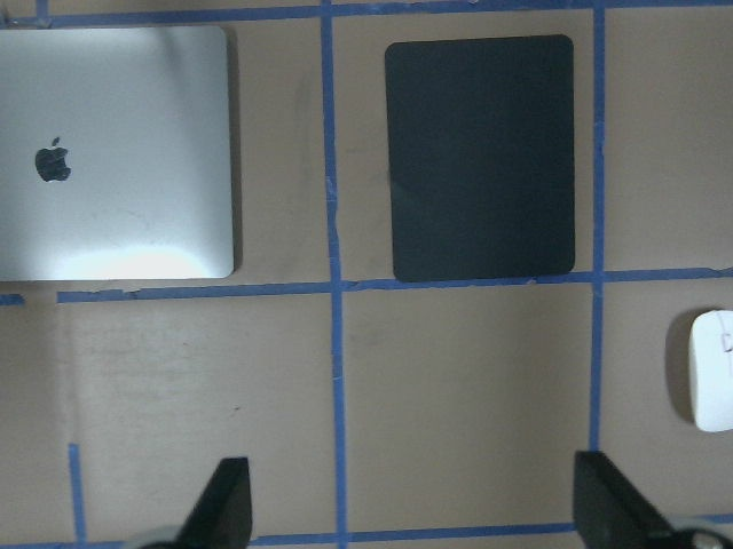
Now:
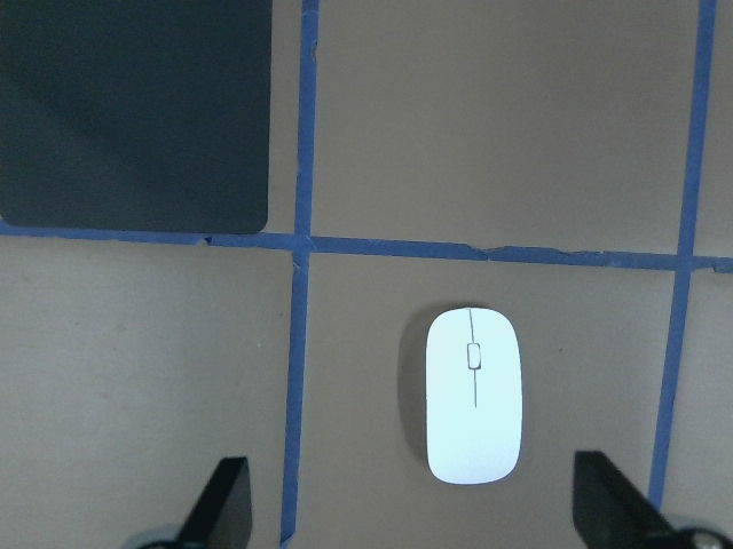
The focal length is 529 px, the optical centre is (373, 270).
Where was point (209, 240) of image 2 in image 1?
[536, 280]
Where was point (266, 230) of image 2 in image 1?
[574, 270]
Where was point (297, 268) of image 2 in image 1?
[595, 294]
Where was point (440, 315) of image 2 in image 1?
[697, 317]
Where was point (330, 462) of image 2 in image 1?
[622, 427]
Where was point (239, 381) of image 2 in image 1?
[559, 375]
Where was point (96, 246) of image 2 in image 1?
[460, 291]
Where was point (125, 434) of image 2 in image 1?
[481, 419]
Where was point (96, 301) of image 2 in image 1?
[460, 329]
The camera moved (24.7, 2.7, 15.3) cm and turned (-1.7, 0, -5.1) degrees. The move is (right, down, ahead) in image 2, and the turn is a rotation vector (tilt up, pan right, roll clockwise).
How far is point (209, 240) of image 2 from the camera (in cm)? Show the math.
Same point in image 1: (536, 280)
Lens distortion: small
With the camera's turn undone = (536, 280) rotated by (1.7, 0, 5.1) degrees = (535, 279)
Disparity in x = 535 - 209 = 326 px
Pixels from centre = 535 - 373 = 162 px
Depth = (focal length · move right - pixels from centre · move ahead) / disparity = (529 · 24.7 - 162 · 15.3) / 326 = (13066.3 - 2478.6) / 326 = 10587.7 / 326 = 32.5 cm
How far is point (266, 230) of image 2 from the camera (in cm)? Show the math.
Same point in image 1: (574, 270)
Lens distortion: small
With the camera's turn undone = (574, 270) rotated by (1.7, 0, 5.1) degrees = (574, 272)
Disparity in x = 574 - 266 = 308 px
Pixels from centre = 574 - 373 = 201 px
Depth = (focal length · move right - pixels from centre · move ahead) / disparity = (529 · 24.7 - 201 · 15.3) / 308 = (13066.3 - 3075.3) / 308 = 9991 / 308 = 32.4 cm
